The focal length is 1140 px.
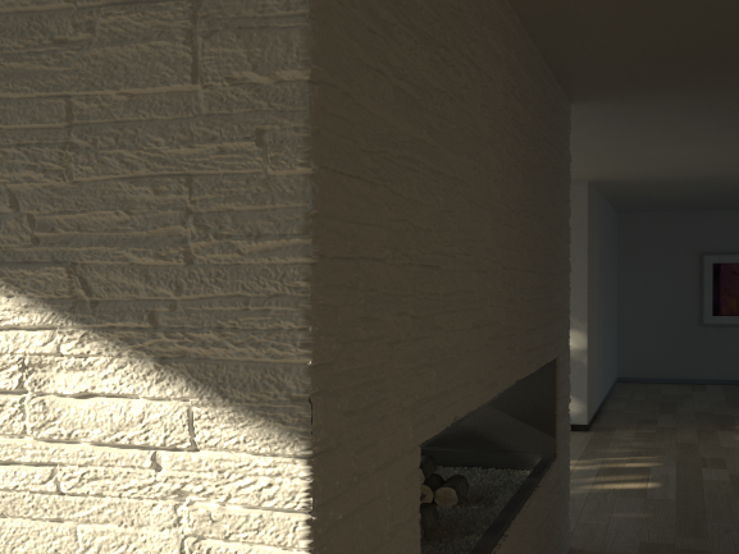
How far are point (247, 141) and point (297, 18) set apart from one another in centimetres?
17

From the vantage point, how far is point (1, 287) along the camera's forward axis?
5.21 ft

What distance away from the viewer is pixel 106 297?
1.55m

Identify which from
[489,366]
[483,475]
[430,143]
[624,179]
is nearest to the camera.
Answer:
[430,143]

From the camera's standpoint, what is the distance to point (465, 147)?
2546 mm

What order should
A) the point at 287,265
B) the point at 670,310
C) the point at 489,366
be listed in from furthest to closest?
1. the point at 670,310
2. the point at 489,366
3. the point at 287,265

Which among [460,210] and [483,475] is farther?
[483,475]

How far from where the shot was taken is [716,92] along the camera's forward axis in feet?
16.0

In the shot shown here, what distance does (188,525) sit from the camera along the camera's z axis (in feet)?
4.96

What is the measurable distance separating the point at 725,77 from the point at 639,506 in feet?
8.18

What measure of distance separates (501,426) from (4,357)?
10.7ft

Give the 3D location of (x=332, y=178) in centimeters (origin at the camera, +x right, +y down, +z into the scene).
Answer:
(-5, -13, 156)

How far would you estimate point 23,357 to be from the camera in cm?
158

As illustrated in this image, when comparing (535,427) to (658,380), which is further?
(658,380)

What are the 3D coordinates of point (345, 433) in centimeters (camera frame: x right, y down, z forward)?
(-3, 22, 161)

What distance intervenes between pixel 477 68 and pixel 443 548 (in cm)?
139

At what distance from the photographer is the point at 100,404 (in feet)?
5.09

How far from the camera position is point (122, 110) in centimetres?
155

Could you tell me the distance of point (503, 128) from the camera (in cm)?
311

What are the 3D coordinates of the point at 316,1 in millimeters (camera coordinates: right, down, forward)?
(-69, -357, 1485)

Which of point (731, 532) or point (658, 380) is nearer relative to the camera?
point (731, 532)

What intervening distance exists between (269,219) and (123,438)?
367mm

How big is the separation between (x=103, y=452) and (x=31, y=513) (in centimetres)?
15
